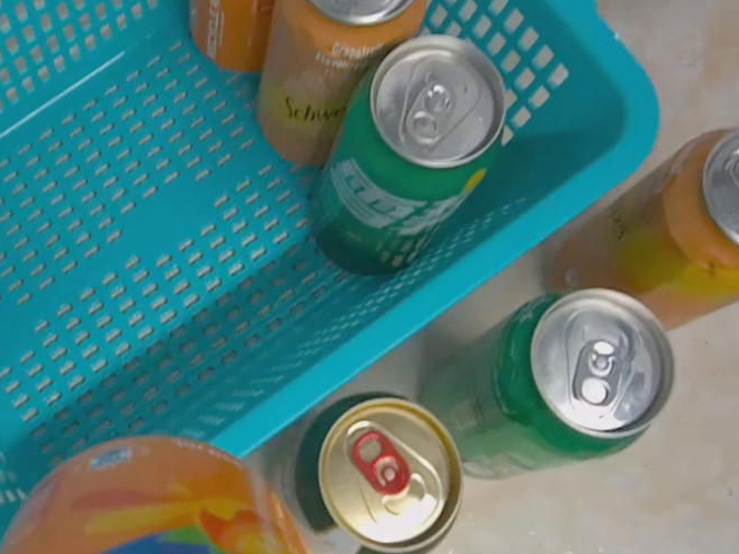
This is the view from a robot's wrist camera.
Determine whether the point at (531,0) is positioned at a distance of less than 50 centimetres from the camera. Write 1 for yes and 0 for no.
1
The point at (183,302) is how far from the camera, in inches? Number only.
15.8
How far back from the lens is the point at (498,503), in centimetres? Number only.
41.7
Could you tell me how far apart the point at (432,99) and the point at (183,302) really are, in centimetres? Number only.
15.7
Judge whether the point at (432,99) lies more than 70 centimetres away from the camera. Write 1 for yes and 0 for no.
0
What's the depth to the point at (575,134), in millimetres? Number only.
391
